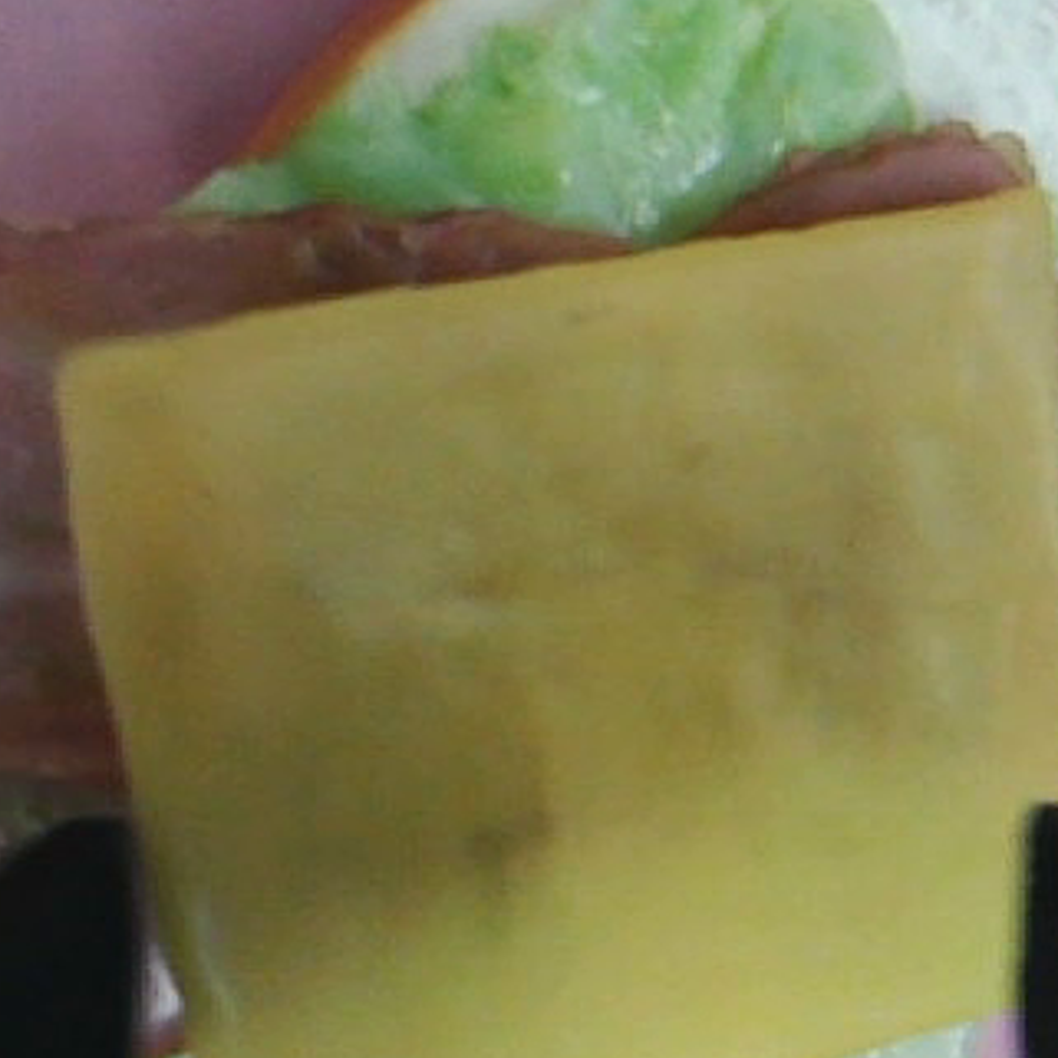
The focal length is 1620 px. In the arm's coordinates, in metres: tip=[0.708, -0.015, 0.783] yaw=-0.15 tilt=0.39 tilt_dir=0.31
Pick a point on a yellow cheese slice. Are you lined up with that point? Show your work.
Yellow cheese slice: pixel (581, 739)
Where the gripper would land: (535, 885)
Gap right in the image: about 0.004 m
Gap up in the image: about 0.012 m
Image right, in the arm's axes = (cos(yaw), sin(yaw)) = (cos(-0.15), sin(-0.15)) = (0.989, -0.149)
Image up, in the arm's axes = (-sin(yaw), cos(yaw)) = (0.149, 0.989)
Move = gap right * image right + gap up * image up = 0.004 * (0.989, -0.149) + 0.012 * (0.149, 0.989) = (0.006, 0.011) m
New position = tip + move = (0.708, -0.015) + (0.006, 0.011) = (0.714, -0.004) m
Length of the move = sqrt(0.006^2 + 0.011^2) = 0.013 m
Lined up (within 0.02 m)? 0.013 < 0.02, so yes
